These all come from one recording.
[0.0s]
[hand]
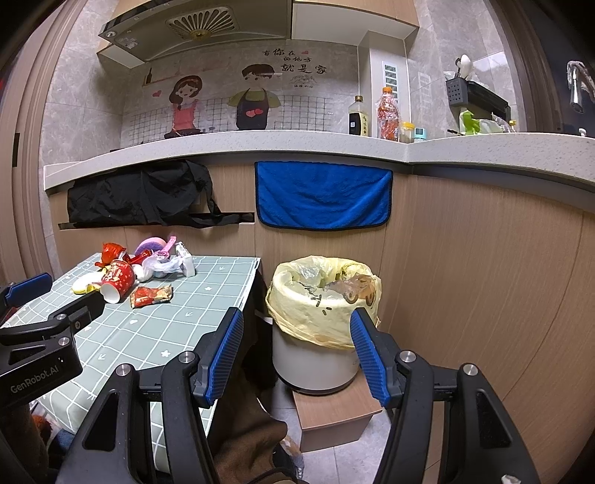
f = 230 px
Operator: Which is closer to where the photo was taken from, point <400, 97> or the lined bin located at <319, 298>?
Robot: the lined bin located at <319, 298>
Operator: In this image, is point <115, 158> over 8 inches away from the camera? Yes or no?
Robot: yes
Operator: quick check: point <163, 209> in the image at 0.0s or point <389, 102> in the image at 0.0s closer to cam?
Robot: point <163, 209> in the image at 0.0s
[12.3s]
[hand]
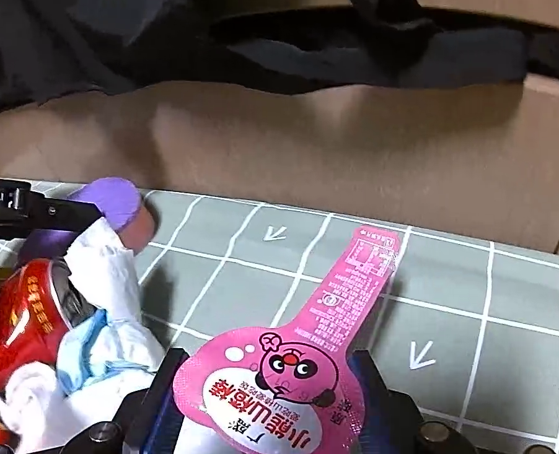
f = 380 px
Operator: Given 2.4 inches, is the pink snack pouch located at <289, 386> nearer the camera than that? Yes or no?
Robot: no
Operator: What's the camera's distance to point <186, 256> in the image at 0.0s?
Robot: about 18.9 inches
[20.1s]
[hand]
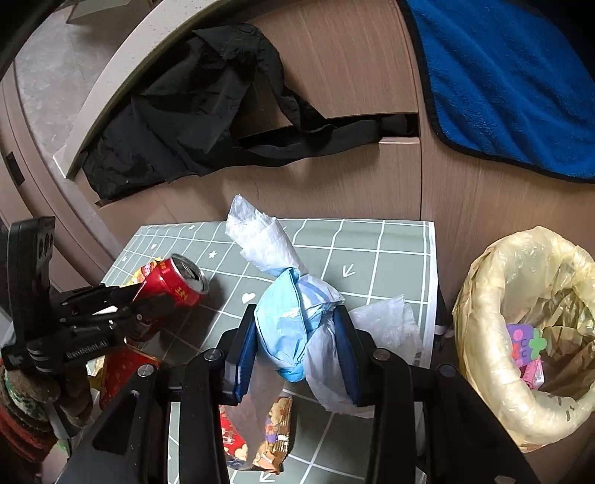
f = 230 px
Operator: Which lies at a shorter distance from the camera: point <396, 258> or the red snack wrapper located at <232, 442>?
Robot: the red snack wrapper located at <232, 442>
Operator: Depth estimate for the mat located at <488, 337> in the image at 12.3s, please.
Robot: about 5.9 inches
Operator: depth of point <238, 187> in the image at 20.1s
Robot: about 11.8 inches
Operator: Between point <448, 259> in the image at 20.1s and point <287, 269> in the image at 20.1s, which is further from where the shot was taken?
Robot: point <448, 259> in the image at 20.1s
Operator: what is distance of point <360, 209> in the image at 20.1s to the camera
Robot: about 10.2 inches
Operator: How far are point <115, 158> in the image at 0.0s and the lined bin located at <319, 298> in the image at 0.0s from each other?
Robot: about 27.2 inches
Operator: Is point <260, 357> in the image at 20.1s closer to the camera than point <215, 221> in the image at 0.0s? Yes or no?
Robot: yes
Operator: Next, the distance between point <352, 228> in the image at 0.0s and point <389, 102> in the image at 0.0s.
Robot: about 21.8 inches
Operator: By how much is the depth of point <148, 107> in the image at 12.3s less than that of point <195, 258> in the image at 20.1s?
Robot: 3.1 inches
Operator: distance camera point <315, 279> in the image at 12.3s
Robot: about 7.7 inches
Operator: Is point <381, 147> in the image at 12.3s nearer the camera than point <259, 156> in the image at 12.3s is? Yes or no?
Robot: yes
